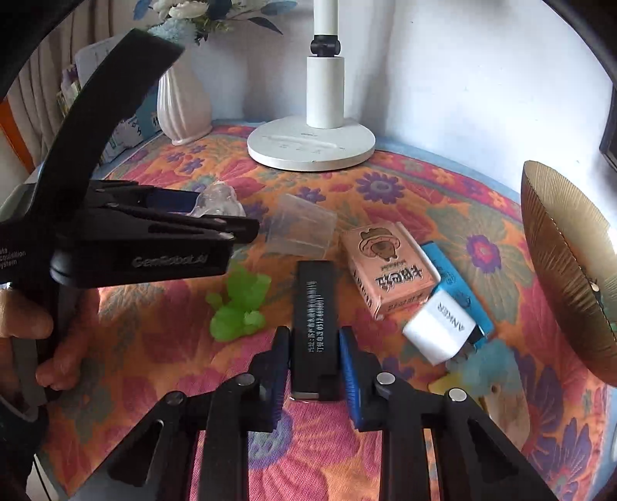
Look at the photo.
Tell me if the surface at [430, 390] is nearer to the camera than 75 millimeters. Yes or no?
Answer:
No
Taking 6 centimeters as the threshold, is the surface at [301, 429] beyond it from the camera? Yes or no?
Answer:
Yes
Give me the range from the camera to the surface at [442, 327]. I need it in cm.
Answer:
10.2 centimeters
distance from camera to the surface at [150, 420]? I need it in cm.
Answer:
4.9 centimeters
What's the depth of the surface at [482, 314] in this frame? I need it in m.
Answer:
0.120 meters
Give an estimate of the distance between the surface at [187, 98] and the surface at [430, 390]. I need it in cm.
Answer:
42.7 centimeters
